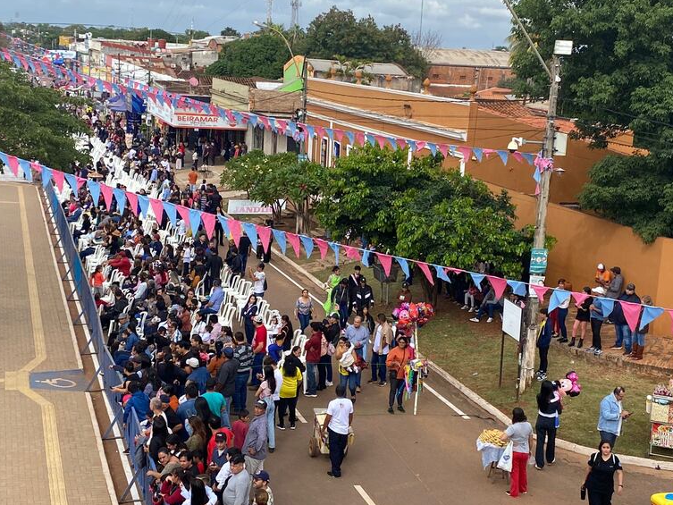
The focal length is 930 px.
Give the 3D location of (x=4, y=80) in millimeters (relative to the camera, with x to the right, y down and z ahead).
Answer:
(-9265, -4782, 25998)

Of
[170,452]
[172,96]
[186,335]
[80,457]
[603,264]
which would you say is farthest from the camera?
[172,96]

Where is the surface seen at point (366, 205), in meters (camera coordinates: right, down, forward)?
(0.73, -1.14, 22.55)

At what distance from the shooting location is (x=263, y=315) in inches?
763

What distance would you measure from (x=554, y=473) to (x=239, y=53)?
6894 centimetres

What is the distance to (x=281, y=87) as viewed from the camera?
5072cm

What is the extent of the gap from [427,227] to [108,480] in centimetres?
997

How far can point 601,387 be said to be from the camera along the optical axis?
56.9 feet

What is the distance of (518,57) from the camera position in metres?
22.9

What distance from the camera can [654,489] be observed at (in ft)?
44.4

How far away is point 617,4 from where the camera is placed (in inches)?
809

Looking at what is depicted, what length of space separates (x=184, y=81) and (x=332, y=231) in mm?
47154

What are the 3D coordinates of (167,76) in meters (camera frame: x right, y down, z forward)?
(-13.59, -14.17, 75.06)

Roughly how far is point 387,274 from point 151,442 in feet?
31.5

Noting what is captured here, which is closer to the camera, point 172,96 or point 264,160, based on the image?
point 264,160

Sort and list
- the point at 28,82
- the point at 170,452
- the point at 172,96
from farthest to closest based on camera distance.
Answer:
the point at 172,96
the point at 28,82
the point at 170,452

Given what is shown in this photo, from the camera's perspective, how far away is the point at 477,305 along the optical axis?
21954 mm

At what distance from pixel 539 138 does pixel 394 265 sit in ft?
26.9

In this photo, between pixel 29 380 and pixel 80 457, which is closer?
pixel 80 457

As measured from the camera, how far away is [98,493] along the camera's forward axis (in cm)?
1235

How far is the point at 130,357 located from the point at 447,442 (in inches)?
205

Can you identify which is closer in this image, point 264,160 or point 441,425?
point 441,425

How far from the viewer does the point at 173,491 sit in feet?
34.0
